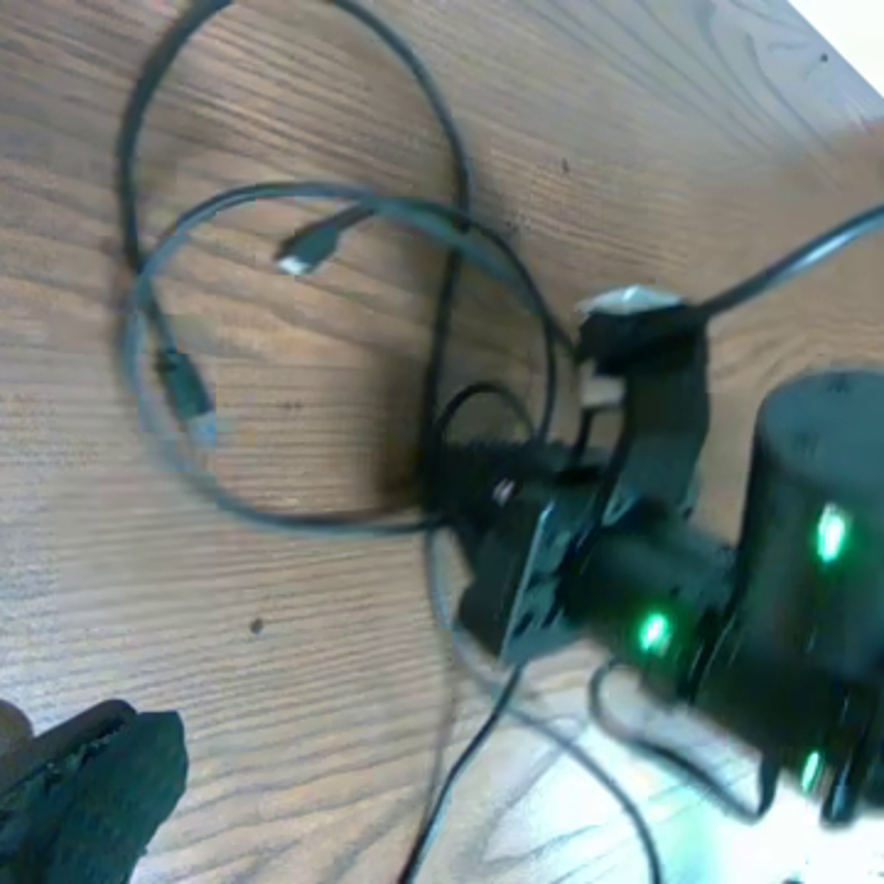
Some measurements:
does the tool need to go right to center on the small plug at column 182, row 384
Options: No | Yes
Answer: No
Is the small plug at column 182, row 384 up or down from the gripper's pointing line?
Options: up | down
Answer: down
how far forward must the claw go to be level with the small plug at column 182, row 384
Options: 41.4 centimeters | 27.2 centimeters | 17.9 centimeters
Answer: 17.9 centimeters
